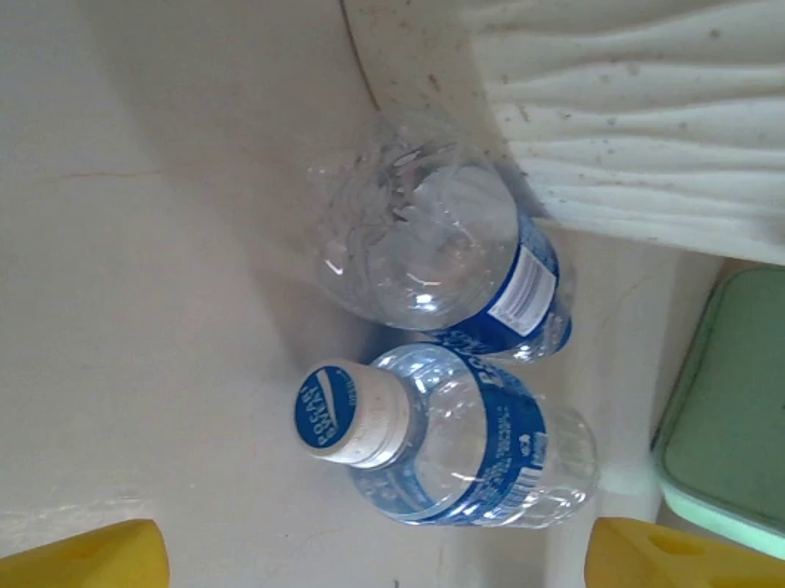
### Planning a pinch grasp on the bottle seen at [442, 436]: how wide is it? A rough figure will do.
I'd estimate 6 cm.

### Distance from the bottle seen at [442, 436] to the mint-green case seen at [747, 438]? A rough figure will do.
That's roughly 45 cm.

